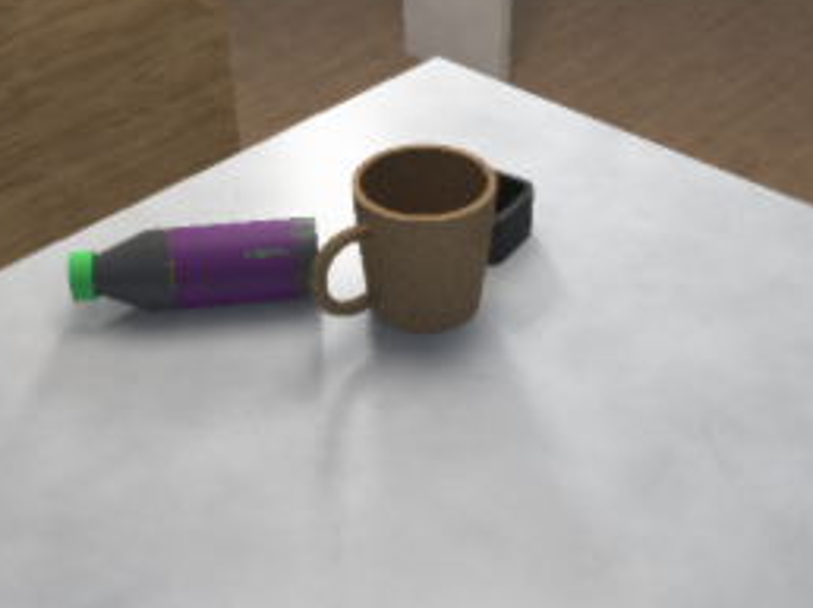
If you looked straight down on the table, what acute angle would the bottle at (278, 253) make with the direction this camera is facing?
about 84°
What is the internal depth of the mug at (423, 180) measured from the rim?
about 85 millimetres
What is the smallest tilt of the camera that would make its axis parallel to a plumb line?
about 52°
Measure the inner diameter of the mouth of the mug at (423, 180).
about 75 millimetres
